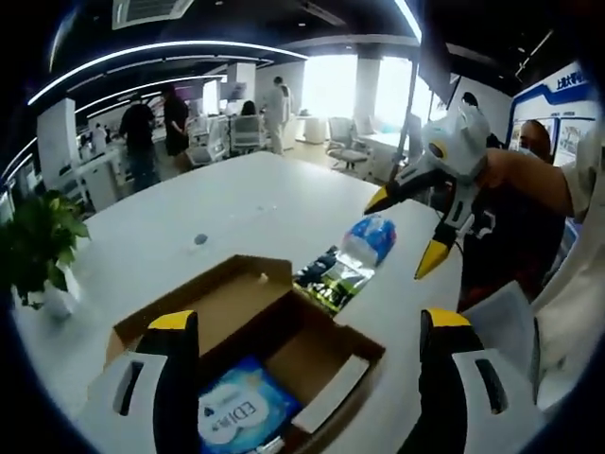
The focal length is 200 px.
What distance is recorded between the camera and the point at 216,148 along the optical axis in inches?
89.33

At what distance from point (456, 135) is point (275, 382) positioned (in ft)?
1.186

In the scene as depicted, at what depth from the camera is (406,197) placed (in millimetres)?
259

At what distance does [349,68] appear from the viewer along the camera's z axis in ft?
12.520

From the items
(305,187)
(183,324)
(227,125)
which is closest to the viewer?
(183,324)

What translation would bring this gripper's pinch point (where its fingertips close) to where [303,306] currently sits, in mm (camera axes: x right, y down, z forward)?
(-6, 63, 138)

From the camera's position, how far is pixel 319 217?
1.929 feet

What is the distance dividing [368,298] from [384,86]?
16.379 ft

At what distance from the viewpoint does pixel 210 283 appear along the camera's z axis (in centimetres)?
32.3

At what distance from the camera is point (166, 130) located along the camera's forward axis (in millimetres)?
1823

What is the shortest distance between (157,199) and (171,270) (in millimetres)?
448

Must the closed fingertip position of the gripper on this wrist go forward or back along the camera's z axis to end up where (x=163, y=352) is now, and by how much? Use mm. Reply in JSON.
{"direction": "back", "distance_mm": 69}

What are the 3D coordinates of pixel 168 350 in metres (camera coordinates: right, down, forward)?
(-0.060, 0.053, 0.056)

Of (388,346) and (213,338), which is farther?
(388,346)

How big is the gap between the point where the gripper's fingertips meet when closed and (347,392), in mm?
154

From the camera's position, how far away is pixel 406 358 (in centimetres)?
24.9

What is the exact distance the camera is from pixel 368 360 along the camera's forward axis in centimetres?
20.3

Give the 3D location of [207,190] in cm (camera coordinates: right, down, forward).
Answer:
(-39.8, -13.5, 69.6)

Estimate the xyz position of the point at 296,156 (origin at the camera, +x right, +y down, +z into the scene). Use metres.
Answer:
(-0.260, -1.320, 3.672)

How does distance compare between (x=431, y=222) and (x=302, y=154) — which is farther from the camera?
(x=302, y=154)

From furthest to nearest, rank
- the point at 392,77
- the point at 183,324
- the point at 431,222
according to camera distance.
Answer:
the point at 392,77 > the point at 431,222 > the point at 183,324

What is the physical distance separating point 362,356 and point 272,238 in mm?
349

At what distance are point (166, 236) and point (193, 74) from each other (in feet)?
21.924

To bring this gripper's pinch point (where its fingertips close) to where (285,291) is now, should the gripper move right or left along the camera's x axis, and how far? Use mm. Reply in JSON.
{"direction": "left", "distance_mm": 32}

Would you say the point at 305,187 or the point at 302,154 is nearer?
the point at 305,187

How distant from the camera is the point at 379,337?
11.39 inches

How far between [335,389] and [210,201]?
2.121ft
